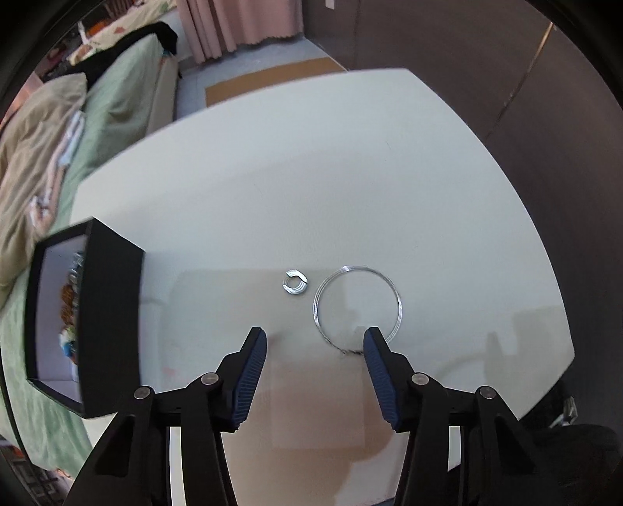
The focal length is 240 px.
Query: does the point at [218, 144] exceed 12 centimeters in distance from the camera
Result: Yes.
